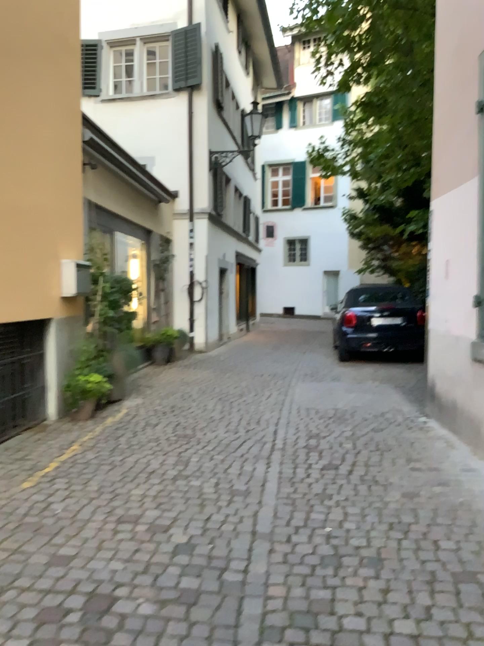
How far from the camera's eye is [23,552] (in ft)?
8.51

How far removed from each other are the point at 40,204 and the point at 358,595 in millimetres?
3899

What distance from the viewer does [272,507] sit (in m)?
3.18

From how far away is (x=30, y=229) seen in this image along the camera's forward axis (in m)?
4.50

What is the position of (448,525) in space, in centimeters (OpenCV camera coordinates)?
(112, 113, 291)

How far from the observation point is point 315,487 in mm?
3496

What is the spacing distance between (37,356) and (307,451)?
2.48m

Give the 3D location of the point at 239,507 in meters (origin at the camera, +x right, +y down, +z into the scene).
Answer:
(-0.01, 1.12, 3.17)

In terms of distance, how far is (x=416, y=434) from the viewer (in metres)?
4.63

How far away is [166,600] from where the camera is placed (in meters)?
2.22

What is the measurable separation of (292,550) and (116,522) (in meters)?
0.97

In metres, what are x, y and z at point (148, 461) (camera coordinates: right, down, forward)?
(-0.67, 1.06, 3.94)

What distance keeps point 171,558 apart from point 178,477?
3.55ft

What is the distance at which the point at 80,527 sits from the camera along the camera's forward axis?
2869 millimetres

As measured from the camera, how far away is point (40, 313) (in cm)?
468

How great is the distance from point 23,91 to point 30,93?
4.6 inches

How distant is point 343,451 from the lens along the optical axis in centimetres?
422
